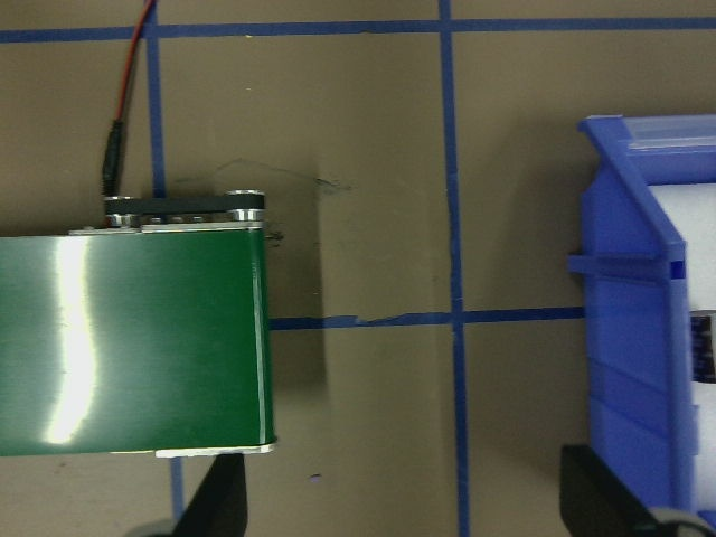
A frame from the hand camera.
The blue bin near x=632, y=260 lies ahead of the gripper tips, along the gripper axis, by 18.4cm.
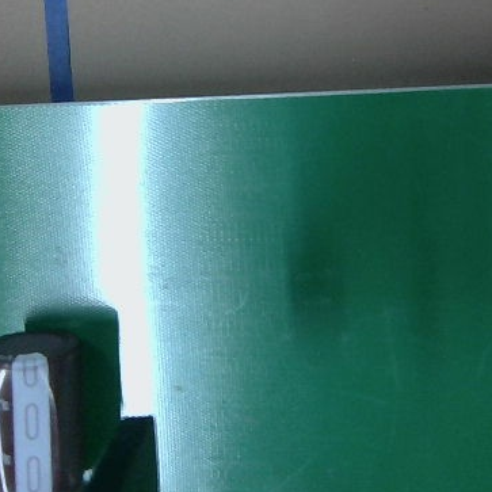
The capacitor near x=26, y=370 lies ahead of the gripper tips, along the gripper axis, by 3.3cm.
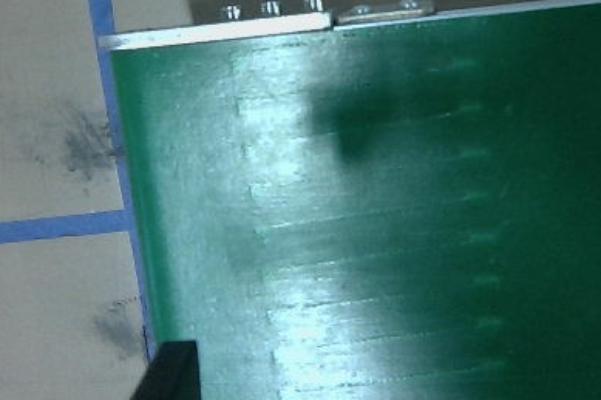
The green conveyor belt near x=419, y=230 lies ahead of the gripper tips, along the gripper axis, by 8.4cm.
